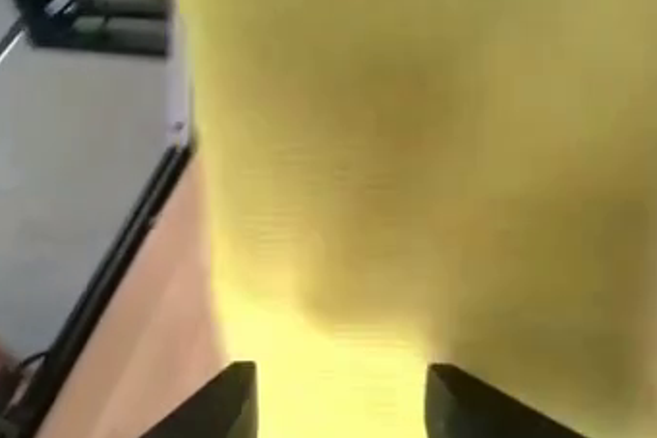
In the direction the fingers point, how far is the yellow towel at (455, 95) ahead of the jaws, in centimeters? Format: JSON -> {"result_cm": 1.3}
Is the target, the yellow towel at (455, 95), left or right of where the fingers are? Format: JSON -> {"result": "right"}
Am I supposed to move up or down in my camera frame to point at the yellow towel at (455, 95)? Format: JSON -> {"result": "up"}
